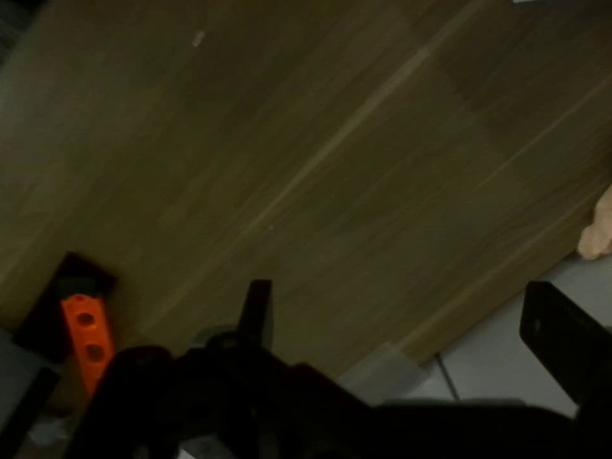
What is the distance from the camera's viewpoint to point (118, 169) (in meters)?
0.521

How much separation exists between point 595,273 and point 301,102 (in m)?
0.423

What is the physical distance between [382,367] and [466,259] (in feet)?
0.647

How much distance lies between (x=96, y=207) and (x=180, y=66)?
19.0cm

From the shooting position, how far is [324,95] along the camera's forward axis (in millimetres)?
498

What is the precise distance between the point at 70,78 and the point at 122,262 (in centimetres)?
21.4

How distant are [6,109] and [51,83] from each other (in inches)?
2.25

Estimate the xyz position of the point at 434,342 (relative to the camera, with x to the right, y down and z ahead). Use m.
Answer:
(0.180, 0.158, 0.652)

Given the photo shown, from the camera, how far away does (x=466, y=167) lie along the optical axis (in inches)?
21.39

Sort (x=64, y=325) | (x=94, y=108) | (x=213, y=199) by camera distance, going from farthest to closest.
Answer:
(x=64, y=325)
(x=213, y=199)
(x=94, y=108)

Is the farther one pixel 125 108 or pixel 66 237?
pixel 66 237

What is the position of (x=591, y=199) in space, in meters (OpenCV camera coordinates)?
(0.350, -0.037, 0.570)

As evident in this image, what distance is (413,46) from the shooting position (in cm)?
48.2

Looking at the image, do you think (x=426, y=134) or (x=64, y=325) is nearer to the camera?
(x=426, y=134)

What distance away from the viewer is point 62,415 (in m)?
0.662

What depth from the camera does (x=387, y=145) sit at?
0.525 metres

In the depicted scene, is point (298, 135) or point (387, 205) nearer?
point (298, 135)

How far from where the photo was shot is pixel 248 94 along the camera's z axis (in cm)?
49.3

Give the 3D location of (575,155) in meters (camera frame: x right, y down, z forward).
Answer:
(0.316, -0.086, 0.544)

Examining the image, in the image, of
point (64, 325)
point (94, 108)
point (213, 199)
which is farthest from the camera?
point (64, 325)

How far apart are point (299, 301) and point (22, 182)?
350 millimetres

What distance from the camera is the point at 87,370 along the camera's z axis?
604 millimetres

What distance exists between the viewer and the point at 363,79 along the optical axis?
1.616 ft
